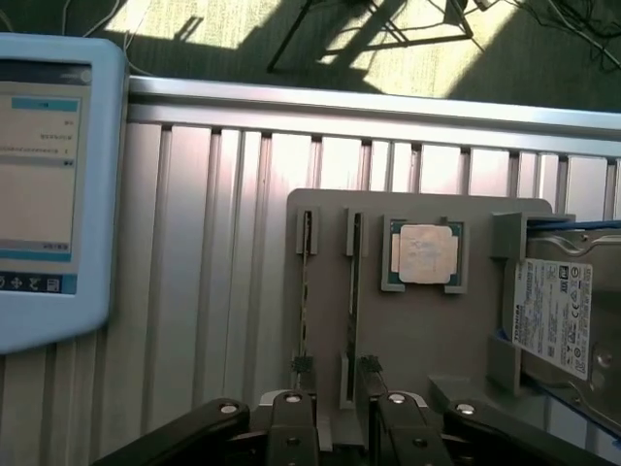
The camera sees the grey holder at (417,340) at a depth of 29.4 centimeters.
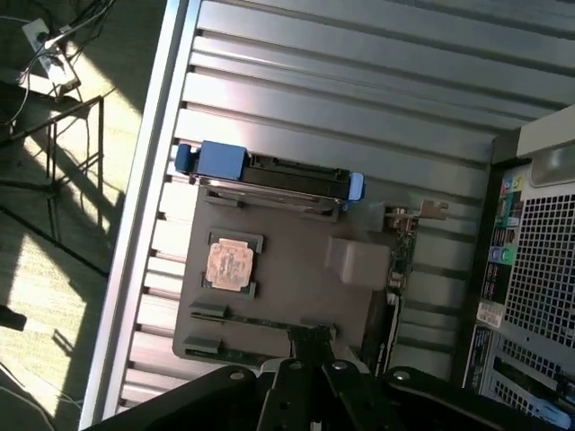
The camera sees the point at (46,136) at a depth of 118.2 centimeters.
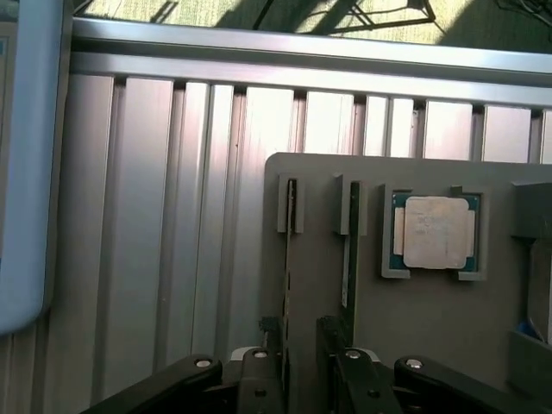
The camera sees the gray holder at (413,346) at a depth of 21.4 centimeters.
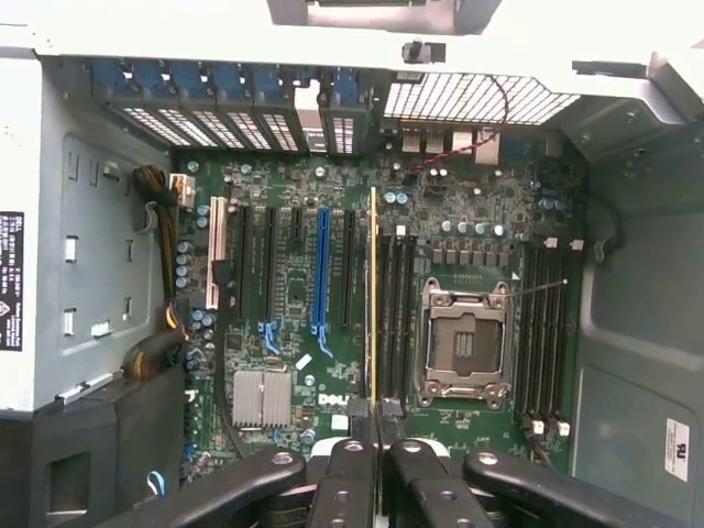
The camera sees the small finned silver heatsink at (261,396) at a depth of 33.8 centimeters.
